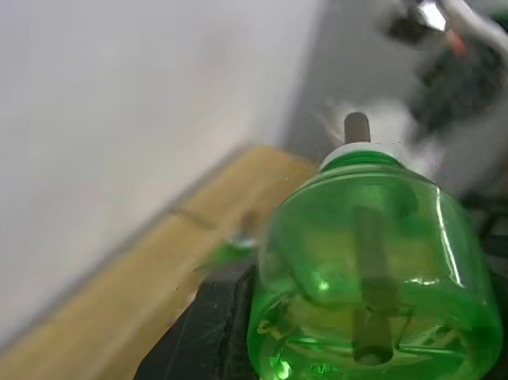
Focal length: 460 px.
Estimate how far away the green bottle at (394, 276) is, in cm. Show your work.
Physical size ≈ 3.8 cm
Edges: (257, 276), (487, 276)
Size in pixels = 487 − 257 = 230 px
Distance from the camera = focal length × physical size ÷ size in pixels = 460 × 3.8 ÷ 230 = 7.6 cm
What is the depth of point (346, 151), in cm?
10.8
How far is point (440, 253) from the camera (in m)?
0.072
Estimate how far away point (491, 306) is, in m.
0.071
